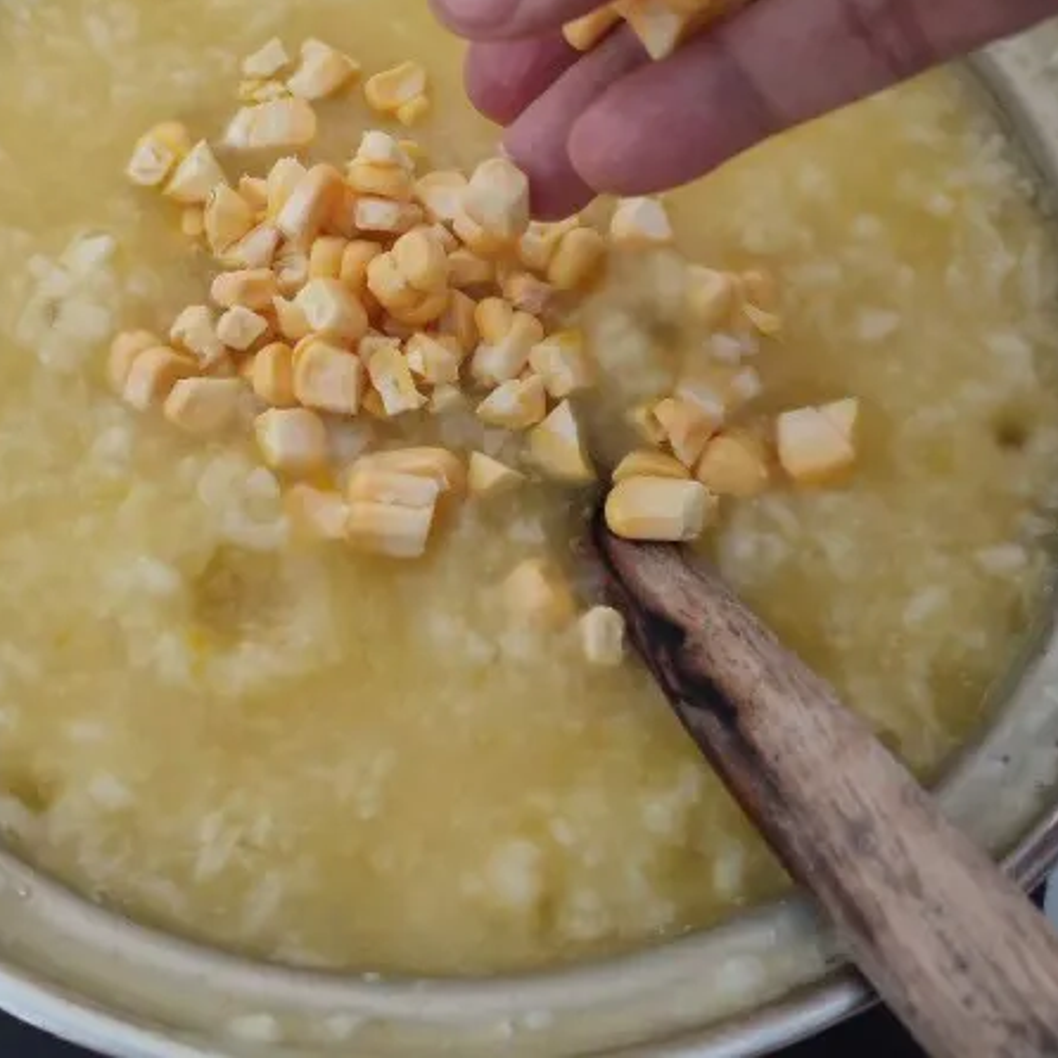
### How wide is the corn kernel seen at (x=658, y=508) where the fingers would close on it? A rough figure will do. Reply in plain English.
Maybe 1 cm.

### What's the range from the camera to the corn kernel seen at (x=658, y=508)? A rough figure will do. Reply in plain English.
Depth: 38 cm.

